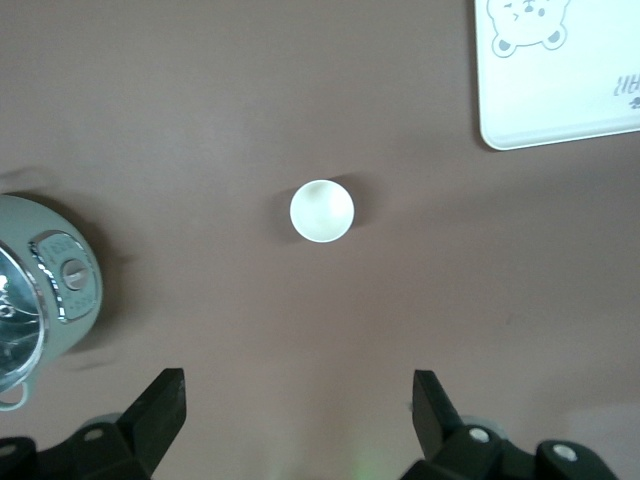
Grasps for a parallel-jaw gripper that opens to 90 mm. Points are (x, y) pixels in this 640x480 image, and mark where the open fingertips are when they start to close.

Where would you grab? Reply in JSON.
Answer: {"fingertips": [[288, 202], [357, 212]]}

